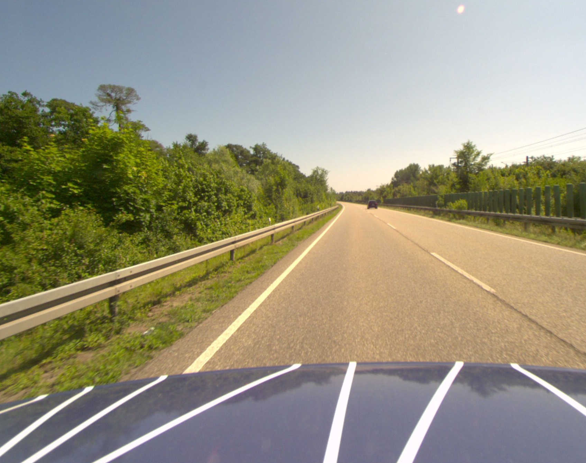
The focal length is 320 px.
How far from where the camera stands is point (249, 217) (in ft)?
59.4

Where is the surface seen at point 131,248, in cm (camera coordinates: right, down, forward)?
(-361, 36, 829)

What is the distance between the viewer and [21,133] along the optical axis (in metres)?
38.2

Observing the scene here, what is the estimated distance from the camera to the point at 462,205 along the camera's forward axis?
19464 mm

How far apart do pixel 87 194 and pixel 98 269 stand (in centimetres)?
299

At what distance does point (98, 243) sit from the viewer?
7513 millimetres

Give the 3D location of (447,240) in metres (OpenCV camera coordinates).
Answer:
(6.13, 0.40, 11.53)

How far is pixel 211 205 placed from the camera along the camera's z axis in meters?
14.8

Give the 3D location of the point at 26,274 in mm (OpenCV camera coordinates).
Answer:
(-4398, 684, 6452)

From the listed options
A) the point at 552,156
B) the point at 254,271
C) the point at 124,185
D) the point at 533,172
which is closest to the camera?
the point at 254,271

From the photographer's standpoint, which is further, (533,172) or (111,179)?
(533,172)

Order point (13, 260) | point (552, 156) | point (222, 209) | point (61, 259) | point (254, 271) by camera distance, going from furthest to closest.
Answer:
point (552, 156) → point (222, 209) → point (254, 271) → point (61, 259) → point (13, 260)

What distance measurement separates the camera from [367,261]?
8.58 m

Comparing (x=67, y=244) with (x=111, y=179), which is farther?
(x=111, y=179)

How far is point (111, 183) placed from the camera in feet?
30.4

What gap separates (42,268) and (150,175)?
471cm

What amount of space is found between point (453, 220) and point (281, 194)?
49.5 ft

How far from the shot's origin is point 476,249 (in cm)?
937

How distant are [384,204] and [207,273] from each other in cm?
6387

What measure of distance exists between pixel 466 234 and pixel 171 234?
11969 millimetres

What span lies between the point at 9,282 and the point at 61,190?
148 inches

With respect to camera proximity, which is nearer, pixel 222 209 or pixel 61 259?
pixel 61 259

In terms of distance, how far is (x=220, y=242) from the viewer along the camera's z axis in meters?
12.8
